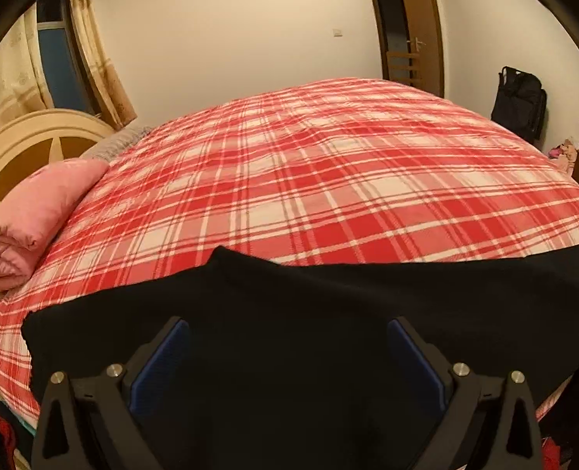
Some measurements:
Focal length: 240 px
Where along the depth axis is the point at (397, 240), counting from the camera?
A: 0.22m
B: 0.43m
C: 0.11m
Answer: A
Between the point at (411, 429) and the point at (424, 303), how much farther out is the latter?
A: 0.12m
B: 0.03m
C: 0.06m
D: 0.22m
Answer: C
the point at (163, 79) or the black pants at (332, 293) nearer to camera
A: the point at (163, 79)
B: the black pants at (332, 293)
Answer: B
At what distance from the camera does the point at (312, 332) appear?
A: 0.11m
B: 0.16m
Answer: B
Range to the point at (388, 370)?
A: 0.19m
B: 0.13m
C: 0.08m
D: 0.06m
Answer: B
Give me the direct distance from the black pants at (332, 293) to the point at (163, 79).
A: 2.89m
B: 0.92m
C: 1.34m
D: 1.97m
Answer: D
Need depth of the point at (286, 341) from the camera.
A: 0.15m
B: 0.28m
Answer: A
